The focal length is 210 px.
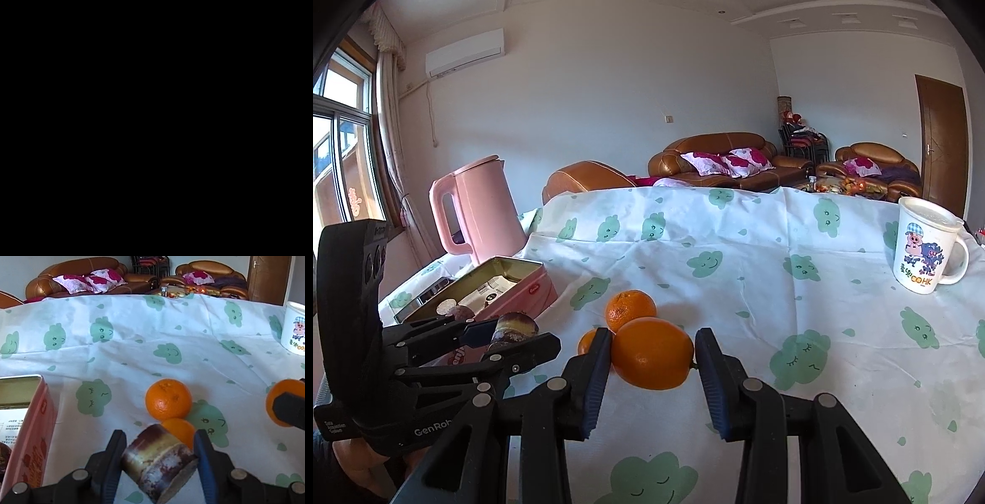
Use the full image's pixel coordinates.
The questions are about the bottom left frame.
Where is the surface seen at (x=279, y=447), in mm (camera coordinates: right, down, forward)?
(129, 69, 174)

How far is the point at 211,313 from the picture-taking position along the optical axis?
409 mm

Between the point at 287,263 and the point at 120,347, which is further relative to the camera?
the point at 287,263

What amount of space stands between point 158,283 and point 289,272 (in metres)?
2.775

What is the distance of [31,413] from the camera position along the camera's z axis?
0.151 meters

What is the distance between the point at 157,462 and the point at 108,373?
20.2 cm

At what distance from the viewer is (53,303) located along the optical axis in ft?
1.234

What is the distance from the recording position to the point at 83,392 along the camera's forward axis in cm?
23.8

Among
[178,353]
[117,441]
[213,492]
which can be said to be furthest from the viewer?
[178,353]

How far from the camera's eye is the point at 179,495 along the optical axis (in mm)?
141

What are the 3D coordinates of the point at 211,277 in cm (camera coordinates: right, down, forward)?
(101.2, -180.2, 321.3)

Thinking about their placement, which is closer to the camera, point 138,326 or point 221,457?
point 221,457

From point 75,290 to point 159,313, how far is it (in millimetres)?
2146

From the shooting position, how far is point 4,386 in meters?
0.191

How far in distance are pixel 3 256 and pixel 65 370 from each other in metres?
2.567

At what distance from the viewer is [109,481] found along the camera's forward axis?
0.258ft

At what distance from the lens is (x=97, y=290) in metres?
2.369
